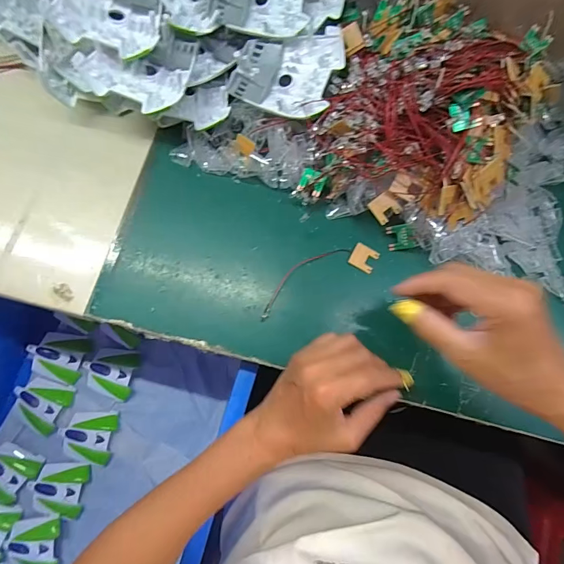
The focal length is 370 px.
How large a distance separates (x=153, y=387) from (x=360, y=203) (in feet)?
1.840

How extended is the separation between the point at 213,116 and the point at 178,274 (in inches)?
6.80

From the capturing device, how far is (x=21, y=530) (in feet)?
2.161

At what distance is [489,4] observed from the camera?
1.278ft

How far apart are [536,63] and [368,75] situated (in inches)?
6.96

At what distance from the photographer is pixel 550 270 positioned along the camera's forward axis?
1.213 ft

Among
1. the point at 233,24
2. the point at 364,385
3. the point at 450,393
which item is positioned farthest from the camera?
the point at 233,24

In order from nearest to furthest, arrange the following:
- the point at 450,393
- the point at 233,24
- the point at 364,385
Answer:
the point at 364,385 < the point at 450,393 < the point at 233,24

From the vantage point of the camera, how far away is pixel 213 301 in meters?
0.382

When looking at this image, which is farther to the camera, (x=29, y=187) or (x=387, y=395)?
(x=29, y=187)

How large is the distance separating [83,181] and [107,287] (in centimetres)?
13.2

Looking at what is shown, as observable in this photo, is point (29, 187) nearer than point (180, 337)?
No

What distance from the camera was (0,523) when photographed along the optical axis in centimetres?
69.3

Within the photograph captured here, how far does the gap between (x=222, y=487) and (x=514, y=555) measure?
1.051ft

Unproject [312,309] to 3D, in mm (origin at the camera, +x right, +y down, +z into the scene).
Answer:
(32, 28, 383)

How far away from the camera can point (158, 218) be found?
403mm

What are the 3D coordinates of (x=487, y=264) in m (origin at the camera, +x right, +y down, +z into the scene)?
(0.205, -0.017, 0.368)

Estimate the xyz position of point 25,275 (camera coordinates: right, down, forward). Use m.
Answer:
(-0.270, -0.006, 0.389)

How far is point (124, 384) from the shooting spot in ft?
2.340

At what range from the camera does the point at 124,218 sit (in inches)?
15.80

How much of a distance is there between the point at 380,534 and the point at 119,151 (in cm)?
47.9

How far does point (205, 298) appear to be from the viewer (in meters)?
0.383
